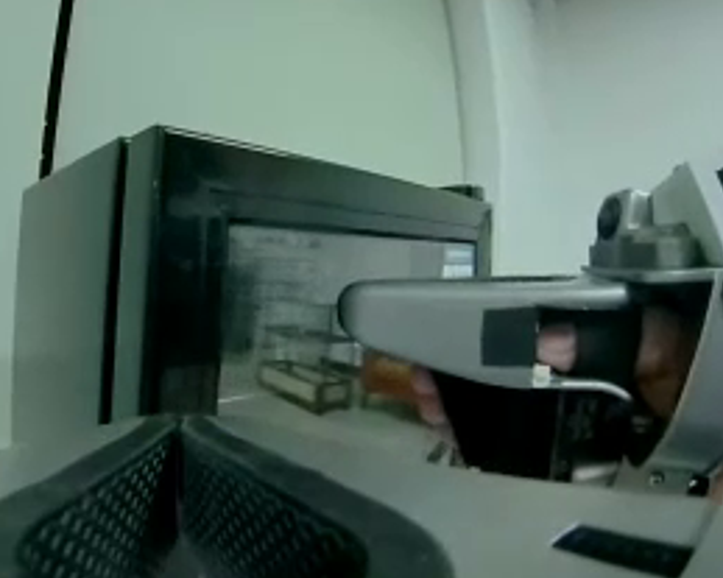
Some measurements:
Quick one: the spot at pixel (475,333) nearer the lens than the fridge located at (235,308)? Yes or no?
yes
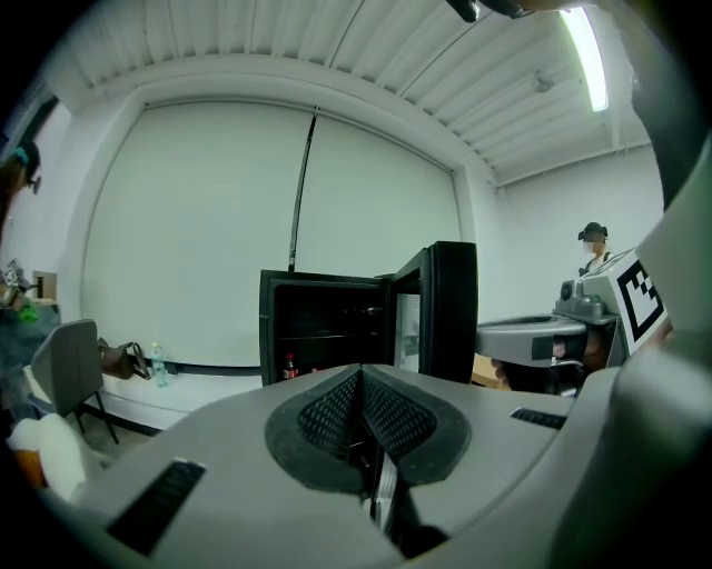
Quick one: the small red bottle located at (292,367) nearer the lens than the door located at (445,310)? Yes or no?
no
